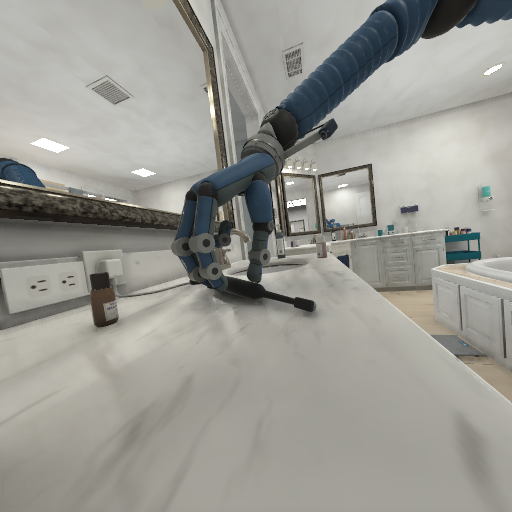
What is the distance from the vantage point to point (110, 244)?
463 millimetres

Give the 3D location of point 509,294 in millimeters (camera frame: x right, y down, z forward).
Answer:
(1519, 231, 1146)

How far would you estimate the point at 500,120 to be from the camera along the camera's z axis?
2.850 metres

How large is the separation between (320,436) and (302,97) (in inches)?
18.76

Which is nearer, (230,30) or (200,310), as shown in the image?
(200,310)

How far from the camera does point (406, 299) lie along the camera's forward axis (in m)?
2.606

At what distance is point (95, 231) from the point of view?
434mm

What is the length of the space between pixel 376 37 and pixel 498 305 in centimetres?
172.3

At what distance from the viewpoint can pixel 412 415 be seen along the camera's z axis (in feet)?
0.263

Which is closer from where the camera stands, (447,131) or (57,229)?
(57,229)

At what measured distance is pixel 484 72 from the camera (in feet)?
7.688

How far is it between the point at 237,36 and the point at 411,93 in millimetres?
2456

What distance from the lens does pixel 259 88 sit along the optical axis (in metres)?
2.190

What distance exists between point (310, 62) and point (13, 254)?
8.940ft

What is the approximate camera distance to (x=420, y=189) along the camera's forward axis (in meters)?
3.199

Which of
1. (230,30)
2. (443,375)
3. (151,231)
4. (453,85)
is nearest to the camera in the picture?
(443,375)

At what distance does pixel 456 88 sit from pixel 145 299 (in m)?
4.341

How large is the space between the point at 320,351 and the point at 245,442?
7.5 cm

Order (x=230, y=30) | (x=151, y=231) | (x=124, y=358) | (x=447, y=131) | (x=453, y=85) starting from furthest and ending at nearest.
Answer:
(x=447, y=131) → (x=453, y=85) → (x=230, y=30) → (x=151, y=231) → (x=124, y=358)

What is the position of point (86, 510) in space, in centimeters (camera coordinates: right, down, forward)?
(-5.5, 8.2, 6.2)

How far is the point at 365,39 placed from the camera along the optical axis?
35.6cm

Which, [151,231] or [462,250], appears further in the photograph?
[462,250]

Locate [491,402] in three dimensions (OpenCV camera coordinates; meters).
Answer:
(0.100, 0.062, 0.082)
